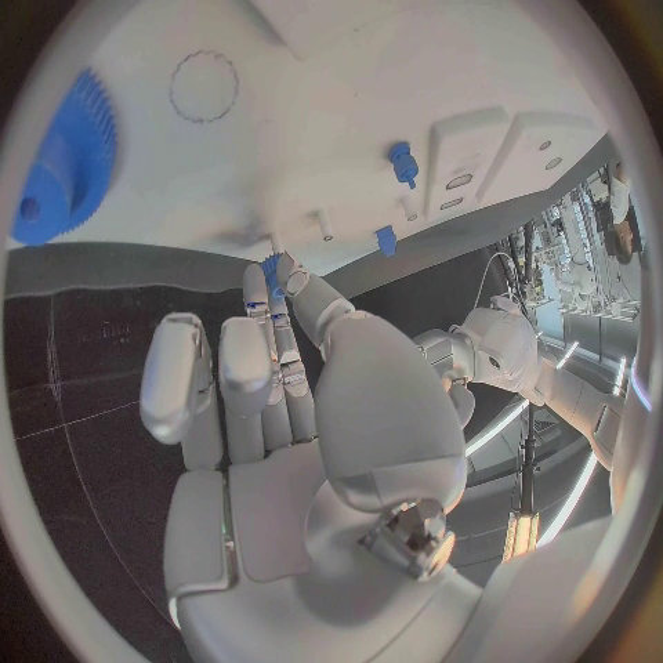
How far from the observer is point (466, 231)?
0.270 m

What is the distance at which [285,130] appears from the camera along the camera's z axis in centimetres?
6.2

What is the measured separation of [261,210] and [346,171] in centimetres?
5.8

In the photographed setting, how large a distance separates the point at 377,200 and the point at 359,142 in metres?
0.066

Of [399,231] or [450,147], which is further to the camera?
[399,231]

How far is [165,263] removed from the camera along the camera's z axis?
111mm

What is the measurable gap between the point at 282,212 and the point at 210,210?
0.162 ft

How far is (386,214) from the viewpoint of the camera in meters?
0.168

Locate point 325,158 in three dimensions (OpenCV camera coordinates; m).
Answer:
(0.000, -0.075, 0.085)

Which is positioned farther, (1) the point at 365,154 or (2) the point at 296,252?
(2) the point at 296,252

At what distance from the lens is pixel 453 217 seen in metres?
0.200

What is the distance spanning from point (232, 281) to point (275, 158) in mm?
155

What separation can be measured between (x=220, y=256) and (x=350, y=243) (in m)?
0.146

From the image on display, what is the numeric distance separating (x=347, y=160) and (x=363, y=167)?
15 mm

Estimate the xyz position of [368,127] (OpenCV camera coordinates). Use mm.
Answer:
(22, -81, 70)

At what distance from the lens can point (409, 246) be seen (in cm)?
29.0

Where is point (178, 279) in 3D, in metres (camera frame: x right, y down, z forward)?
(-0.141, -0.040, 0.144)

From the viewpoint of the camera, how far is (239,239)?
0.429ft

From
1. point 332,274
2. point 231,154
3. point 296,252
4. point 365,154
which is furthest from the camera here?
point 332,274

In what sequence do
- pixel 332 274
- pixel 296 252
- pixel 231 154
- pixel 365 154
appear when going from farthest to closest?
1. pixel 332 274
2. pixel 296 252
3. pixel 365 154
4. pixel 231 154

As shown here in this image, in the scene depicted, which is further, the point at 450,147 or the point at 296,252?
the point at 296,252

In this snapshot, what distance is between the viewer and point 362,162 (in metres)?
0.094

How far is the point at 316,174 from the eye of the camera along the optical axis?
9.6 cm
